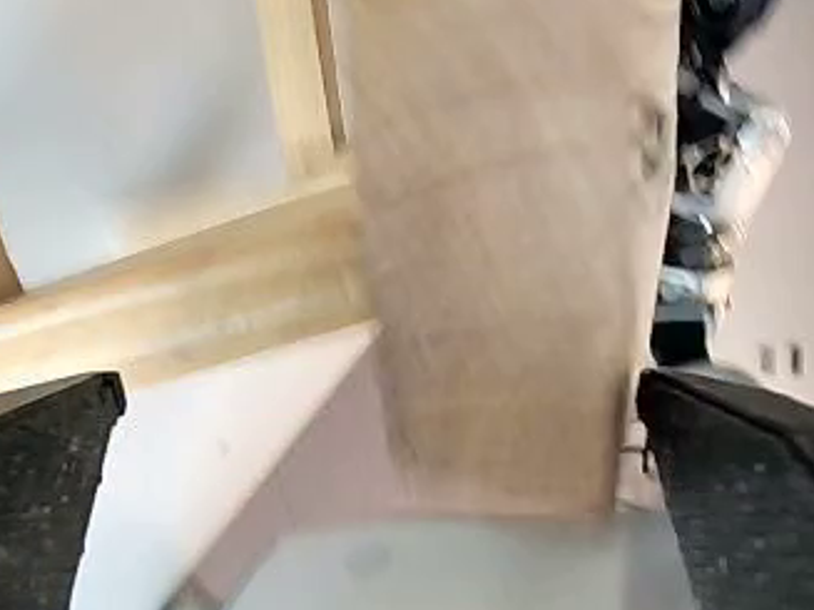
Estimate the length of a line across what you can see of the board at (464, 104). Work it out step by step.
True span ≈ 3.4 cm
Opposite edges: (352, 104), (670, 104)
Apparent span = 670 − 352 = 318 px
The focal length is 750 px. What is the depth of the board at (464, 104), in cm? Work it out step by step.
Distance from the camera = focal length × true span ÷ apparent span = 750 × 3.4 ÷ 318 = 8.0 cm
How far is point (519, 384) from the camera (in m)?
0.093
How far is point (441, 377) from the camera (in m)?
0.095
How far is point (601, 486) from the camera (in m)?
0.097
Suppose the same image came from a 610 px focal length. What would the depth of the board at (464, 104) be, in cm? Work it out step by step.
Distance from the camera = focal length × true span ÷ apparent span = 610 × 3.4 ÷ 318 = 6.5 cm
